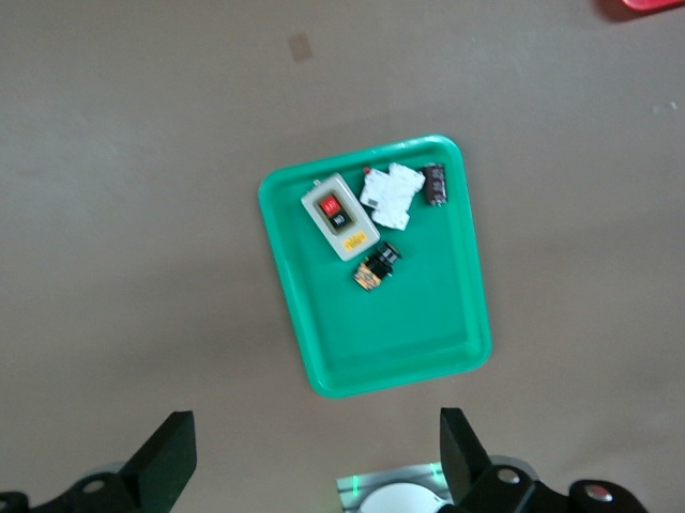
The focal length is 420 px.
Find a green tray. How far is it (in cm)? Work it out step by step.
Position in the image: (420, 328)
Edge pixels: (354, 152), (404, 384)
Apparent size = √((404 - 354)² + (384 - 152)²) = 237 px
Actual size ≈ 33.1 cm
Distance = focal length × actual size / apparent size = 420 × 33.1 / 237 = 58.7 cm
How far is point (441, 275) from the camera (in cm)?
58.2
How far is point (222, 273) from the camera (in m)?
0.580
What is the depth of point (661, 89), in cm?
52.9
